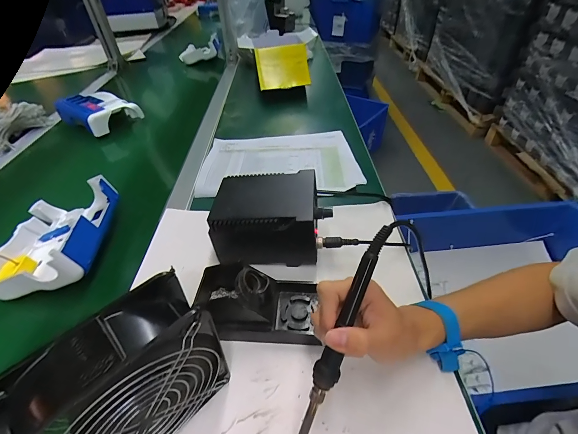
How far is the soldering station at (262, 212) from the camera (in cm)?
44.4
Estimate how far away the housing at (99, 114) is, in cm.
78.3
